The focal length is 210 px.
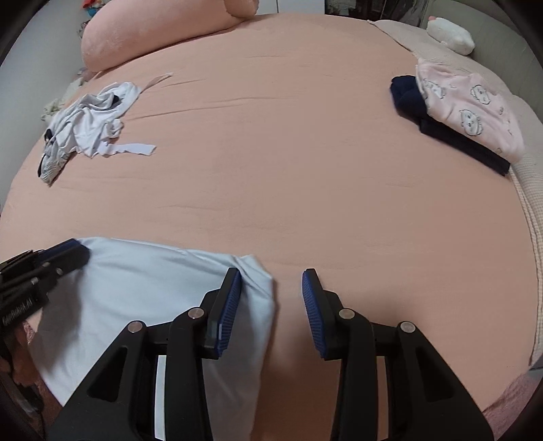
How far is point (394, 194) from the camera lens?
0.505 feet

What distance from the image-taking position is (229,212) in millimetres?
161

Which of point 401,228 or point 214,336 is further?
point 401,228

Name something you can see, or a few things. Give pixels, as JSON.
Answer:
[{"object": "pink bolster", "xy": [153, 37]}, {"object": "folded pink garment", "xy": [468, 109]}]

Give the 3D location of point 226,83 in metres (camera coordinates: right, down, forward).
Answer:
(-0.067, -0.215, 0.263)

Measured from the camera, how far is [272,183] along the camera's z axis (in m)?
0.169

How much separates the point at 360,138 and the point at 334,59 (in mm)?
242

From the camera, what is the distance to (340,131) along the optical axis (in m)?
0.191

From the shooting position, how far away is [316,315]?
0.279 ft

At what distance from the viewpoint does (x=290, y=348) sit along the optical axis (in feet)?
0.375

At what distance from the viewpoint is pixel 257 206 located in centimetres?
16.1

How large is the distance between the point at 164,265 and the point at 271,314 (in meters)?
0.079

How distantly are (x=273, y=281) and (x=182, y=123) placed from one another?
22.0cm

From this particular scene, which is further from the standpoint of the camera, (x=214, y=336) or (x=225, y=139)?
(x=225, y=139)

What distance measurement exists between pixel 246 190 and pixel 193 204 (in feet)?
0.152

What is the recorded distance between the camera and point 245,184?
17.1 centimetres

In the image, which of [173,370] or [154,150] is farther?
[154,150]

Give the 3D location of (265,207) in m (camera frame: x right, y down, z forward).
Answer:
(-0.003, -0.013, 0.160)
